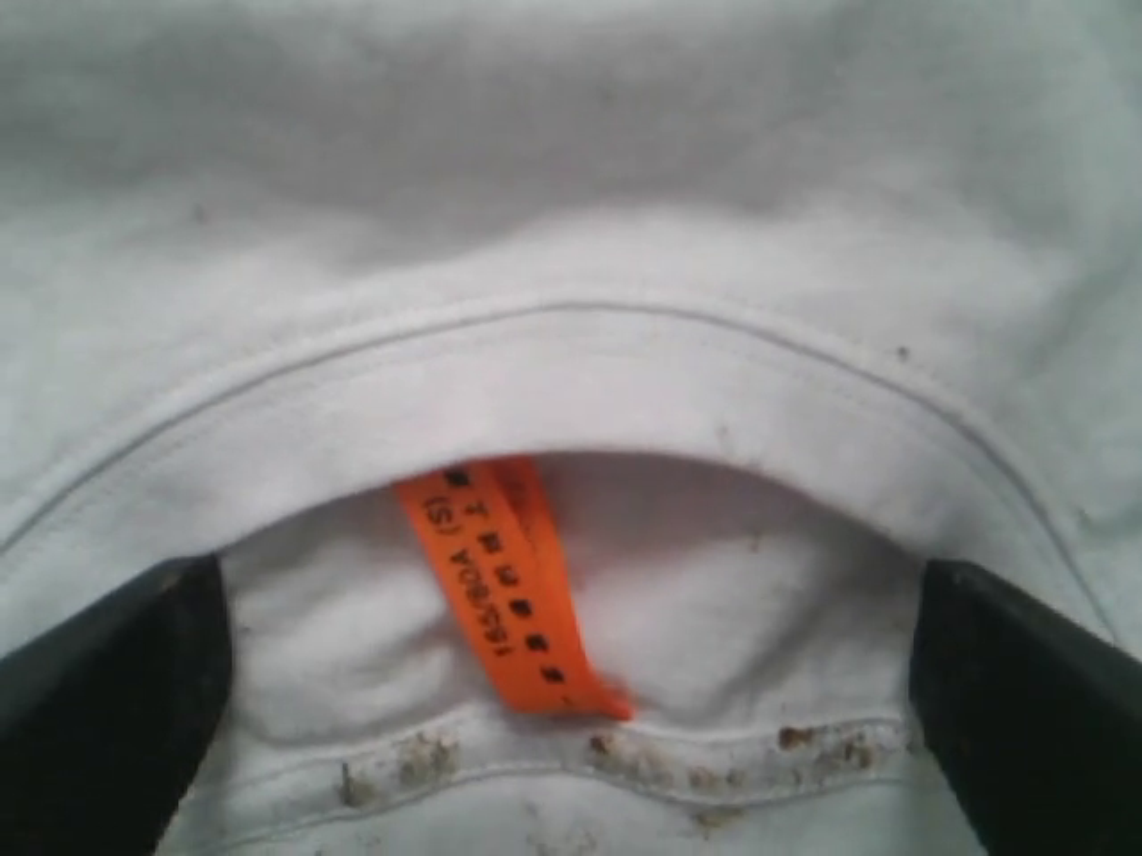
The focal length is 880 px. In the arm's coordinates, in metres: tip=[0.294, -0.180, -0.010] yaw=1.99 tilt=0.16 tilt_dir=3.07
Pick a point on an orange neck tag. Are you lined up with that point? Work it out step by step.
Orange neck tag: pixel (507, 580)
Spot straight below the gripper: (579, 617)
Error right in the picture: about -0.010 m
Error up in the picture: about 0.005 m
Picture right, in the arm's axes = (cos(yaw), sin(yaw)) = (cos(1.99), sin(1.99)) = (-0.407, 0.913)
Picture up, in the arm's axes = (-sin(yaw), cos(yaw)) = (-0.913, -0.407)
Move = error right * picture right + error up * picture up = -0.010 * (-0.407, 0.913) + 0.005 * (-0.913, -0.407) = (0.000, -0.011) m
New position = tip + move = (0.294, -0.180) + (0.000, -0.011) = (0.294, -0.191) m
Length of the move = sqrt(0.000^2 + (-0.011)^2) = 0.011 m
Lined up (within 0.02 m)? 0.011 < 0.02, so yes
